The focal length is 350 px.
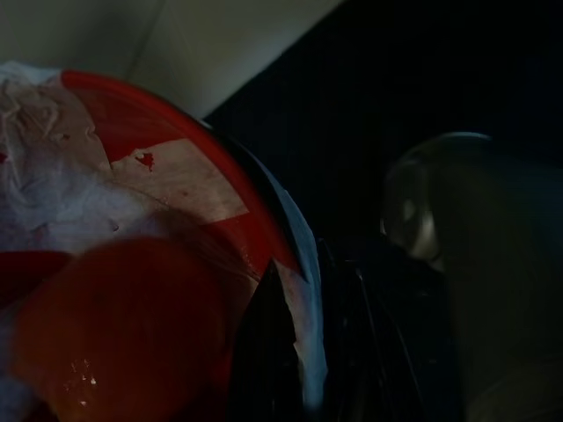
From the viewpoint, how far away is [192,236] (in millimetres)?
128

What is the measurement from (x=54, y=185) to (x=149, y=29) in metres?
0.507

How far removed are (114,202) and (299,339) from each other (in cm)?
9.3

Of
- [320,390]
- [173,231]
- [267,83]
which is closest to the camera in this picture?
[320,390]

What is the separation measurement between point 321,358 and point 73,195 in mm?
109

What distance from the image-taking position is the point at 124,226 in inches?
5.19

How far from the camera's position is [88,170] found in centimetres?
12.3

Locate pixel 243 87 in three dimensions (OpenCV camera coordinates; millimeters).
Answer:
(-57, -185, 524)

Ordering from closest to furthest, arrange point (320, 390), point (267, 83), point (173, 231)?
point (320, 390) → point (173, 231) → point (267, 83)

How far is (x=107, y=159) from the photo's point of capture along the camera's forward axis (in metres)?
0.119

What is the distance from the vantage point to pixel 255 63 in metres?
0.518

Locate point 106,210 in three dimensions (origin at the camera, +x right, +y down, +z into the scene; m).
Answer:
(-0.065, -0.001, 0.131)

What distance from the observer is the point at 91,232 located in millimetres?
135

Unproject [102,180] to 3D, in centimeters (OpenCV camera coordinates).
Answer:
(-6.4, -1.1, 12.6)

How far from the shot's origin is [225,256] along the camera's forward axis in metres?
0.125

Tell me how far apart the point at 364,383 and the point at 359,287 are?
18 mm

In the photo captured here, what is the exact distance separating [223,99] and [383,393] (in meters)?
0.522

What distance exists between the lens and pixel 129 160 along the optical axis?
118mm

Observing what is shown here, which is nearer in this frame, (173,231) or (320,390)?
(320,390)

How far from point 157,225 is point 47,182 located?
0.134ft

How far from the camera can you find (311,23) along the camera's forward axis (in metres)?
0.492
